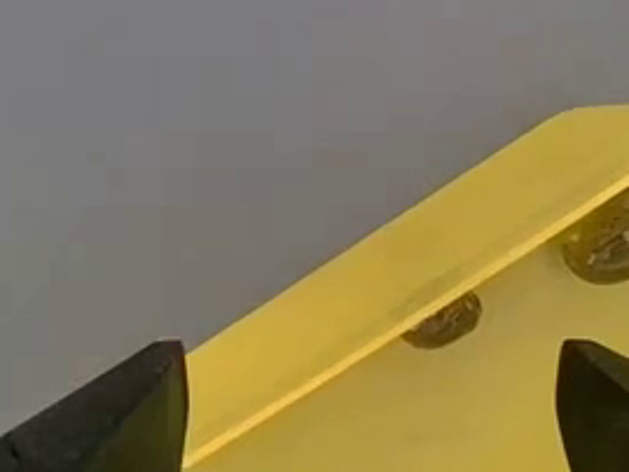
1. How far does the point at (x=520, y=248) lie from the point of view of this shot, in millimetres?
It's about 125 millimetres away.
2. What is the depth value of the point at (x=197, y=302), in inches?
7.6 inches from the camera.
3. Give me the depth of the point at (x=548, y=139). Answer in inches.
It's roughly 6.8 inches from the lens.
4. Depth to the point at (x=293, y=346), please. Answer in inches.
Depth: 5.9 inches.
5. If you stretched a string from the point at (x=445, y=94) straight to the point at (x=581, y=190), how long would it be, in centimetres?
roughly 6.0 centimetres
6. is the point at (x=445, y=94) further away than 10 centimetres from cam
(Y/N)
Y
